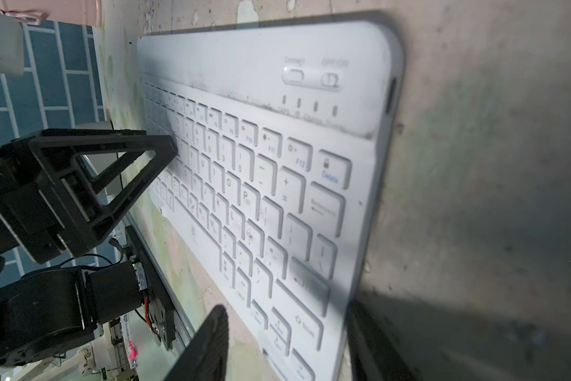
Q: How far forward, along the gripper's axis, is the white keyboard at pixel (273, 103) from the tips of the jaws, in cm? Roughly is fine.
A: Approx. 4 centimetres.
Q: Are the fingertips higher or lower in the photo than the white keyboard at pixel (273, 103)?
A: Lower.
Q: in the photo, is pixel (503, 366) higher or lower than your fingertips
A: Lower.
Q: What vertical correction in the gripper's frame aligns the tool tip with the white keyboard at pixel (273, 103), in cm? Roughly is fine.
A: 6 centimetres up.
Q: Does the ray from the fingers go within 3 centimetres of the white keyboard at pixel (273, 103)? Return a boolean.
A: False
